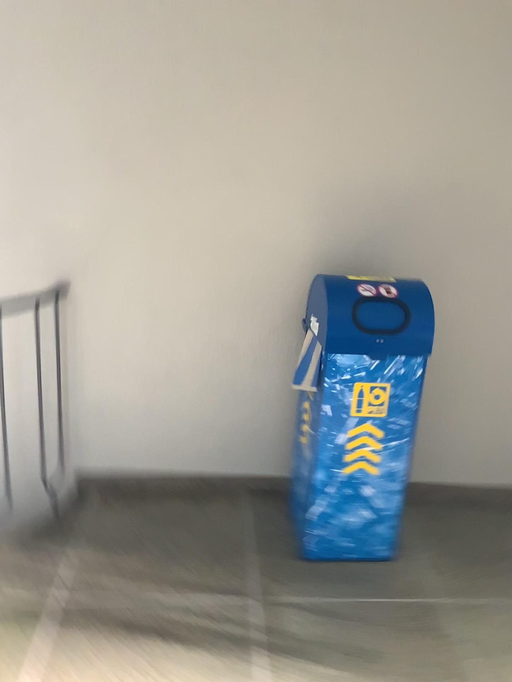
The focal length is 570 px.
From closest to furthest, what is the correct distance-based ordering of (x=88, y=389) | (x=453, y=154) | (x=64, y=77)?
(x=64, y=77)
(x=453, y=154)
(x=88, y=389)

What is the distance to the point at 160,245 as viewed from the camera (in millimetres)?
2311

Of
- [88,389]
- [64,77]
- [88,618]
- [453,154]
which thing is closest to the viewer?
[88,618]

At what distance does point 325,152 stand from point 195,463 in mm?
1464

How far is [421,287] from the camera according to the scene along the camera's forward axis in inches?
80.0

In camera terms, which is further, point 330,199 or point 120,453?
point 120,453

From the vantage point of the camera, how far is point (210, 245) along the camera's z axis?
91.6 inches

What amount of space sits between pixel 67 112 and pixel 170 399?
1225mm

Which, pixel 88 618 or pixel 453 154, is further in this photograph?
pixel 453 154

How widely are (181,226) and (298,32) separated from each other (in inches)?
33.3

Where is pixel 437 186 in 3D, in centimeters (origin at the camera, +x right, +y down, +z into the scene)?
(73, -62, 232)

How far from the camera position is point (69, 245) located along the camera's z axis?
2287mm

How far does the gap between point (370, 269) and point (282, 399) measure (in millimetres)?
688

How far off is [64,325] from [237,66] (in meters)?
1.23

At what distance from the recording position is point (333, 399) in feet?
6.55

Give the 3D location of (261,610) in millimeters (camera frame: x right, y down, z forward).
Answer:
(14, 921, 1936)

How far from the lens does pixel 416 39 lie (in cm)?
215

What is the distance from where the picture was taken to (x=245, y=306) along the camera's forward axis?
2410 millimetres

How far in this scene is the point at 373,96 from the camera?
2.20 metres

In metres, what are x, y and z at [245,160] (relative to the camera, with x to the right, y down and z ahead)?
(-0.05, -0.70, 2.24)

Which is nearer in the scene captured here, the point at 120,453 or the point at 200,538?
the point at 200,538

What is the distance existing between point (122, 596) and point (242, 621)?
1.40ft

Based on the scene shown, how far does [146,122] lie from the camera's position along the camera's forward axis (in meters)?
2.17
